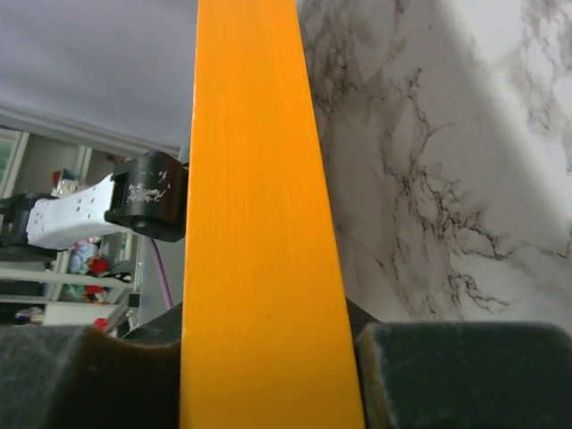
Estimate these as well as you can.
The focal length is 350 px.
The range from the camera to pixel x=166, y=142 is 73.7 cm.
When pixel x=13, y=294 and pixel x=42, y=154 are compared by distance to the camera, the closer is pixel x=13, y=294.
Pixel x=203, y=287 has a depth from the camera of 7.6 cm.
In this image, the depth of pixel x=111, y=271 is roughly 201.5 cm.
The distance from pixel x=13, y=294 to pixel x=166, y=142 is 177.7 cm.
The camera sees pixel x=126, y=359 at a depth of 8.0 cm.
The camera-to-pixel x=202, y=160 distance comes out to 9.1 cm.
